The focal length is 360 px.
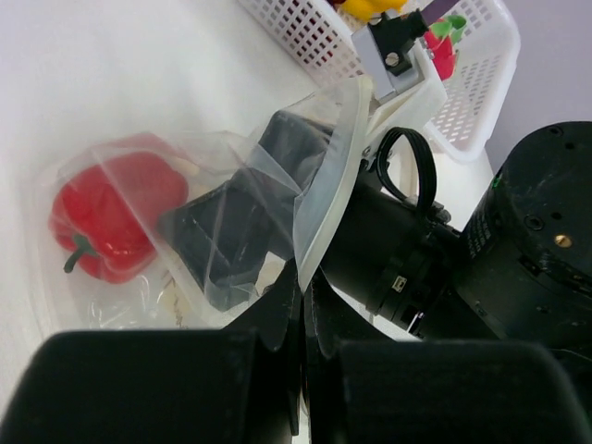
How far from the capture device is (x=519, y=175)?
0.108 m

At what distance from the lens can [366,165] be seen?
0.597 feet

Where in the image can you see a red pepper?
(109, 217)

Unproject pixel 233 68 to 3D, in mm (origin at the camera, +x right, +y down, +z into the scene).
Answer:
(-67, -154, 360)

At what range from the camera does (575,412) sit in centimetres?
3.1

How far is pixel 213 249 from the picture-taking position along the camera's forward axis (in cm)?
19.2

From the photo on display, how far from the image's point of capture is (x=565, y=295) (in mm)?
101

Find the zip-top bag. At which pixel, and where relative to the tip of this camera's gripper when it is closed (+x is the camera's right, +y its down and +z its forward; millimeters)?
(325, 185), offset (9, -34, -7)

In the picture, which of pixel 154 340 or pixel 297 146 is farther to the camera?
pixel 297 146

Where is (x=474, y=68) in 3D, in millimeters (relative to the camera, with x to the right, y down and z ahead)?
(226, -201, 468)

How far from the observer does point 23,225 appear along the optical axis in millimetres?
253

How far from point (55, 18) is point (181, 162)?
14.8 cm

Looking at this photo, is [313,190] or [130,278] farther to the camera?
[130,278]

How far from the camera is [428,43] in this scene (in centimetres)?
36.7

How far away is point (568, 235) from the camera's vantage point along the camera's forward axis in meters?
0.098

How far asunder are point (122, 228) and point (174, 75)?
6.09 inches

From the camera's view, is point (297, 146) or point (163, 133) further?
point (163, 133)

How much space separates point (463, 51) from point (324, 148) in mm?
453

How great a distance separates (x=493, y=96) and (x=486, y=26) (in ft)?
0.432
